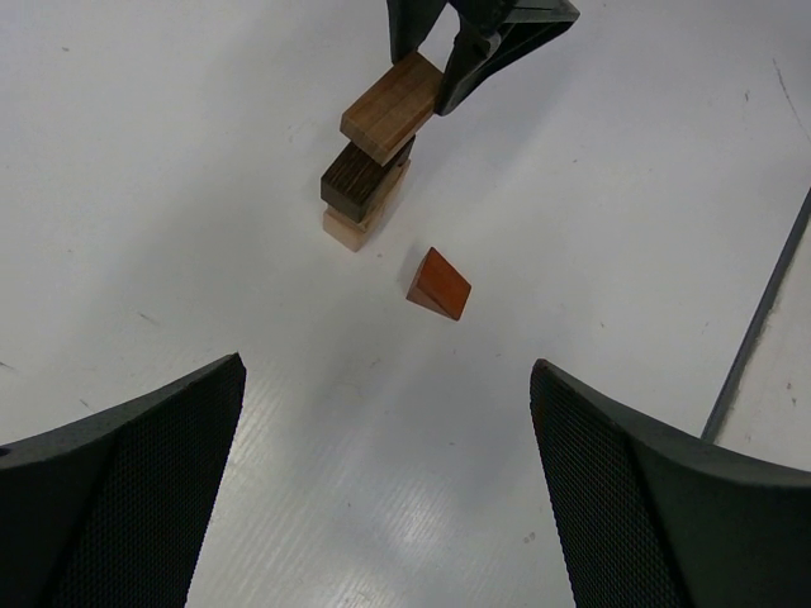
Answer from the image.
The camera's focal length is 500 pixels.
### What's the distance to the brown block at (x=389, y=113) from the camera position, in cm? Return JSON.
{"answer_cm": 25.0}

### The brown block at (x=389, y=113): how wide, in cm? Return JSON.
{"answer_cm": 3.1}

